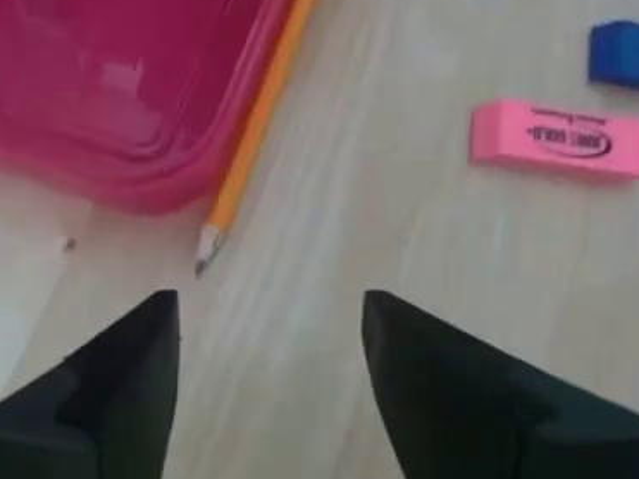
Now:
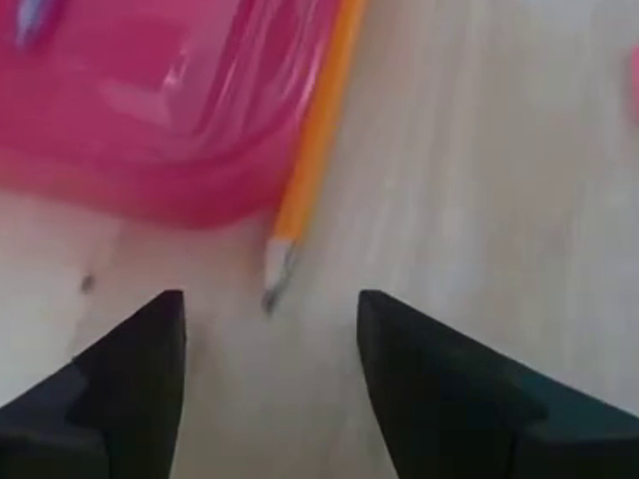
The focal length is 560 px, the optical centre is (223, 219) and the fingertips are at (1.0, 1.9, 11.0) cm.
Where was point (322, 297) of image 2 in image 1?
[239, 269]
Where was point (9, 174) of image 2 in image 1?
[13, 161]
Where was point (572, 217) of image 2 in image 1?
[412, 227]
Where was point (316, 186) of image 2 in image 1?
[239, 188]
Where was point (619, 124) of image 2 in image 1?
[456, 161]
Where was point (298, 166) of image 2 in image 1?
[231, 169]
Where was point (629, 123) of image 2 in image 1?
[463, 161]
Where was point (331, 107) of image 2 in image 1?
[256, 129]
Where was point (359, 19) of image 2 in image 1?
[284, 62]
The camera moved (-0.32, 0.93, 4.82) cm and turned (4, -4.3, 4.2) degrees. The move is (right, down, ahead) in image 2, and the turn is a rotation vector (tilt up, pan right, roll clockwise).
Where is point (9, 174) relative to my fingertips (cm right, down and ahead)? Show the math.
In image 1: (13, 161)
Lens distortion: small
Without the rotation = (13, 161) rotated by (-4, 4.3, -4.2) degrees = (58, 215)
Disparity in x = 58 - 9 = 49 px
Pixels from centre = 58 - 223 = -165 px
Depth = (focal length × move right - pixels from centre × move ahead) / disparity = (560 × (-0.32) - (-165) × 4.82) / 49 = (-179.2 - (-795.3)) / 49 = 616.1 / 49 = 12.6 cm
Right of the camera = (x - centre x) × depth / focal length = (9 - 223) × 12.6 / 560 = -4.8 cm
Down from the camera = (y - centre y) × depth / focal length = (174 - 219) × 12.6 / 560 = -1.0 cm
Offset = (right, down, depth) - fingertips = (-4.8, -1.0, 12.6) - (1.0, 1.9, 11.0) = (-5.8, -2.9, 1.6) cm
Would the fingertips close on that exact spot? no
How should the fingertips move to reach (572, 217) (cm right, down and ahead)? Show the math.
In image 1: (412, 227)
Lens distortion: small
Without the rotation = (412, 227) rotated by (-4, 4.3, -4.2) degrees = (462, 251)
Disparity in x = 462 - 572 = -110 px
Pixels from centre = 462 - 223 = 239 px
Depth = (focal length × move right - pixels from centre × move ahead) / disparity = (560 × (-0.32) - 239 × 4.82) / (-110) = (-179.2 - 1151.98) / (-110) = -1331.18 / (-110) = 12.1 cm
Right of the camera = (x - centre x) × depth / focal length = (572 - 223) × 12.1 / 560 = 7.5 cm
Down from the camera = (y - centre y) × depth / focal length = (217 - 219) × 12.1 / 560 = 0.0 cm
Offset = (right, down, depth) - fingertips = (7.5, 0.0, 12.1) - (1.0, 1.9, 11.0) = (6.5, -1.9, 1.1) cm
Would the fingertips close on that exact spot? no
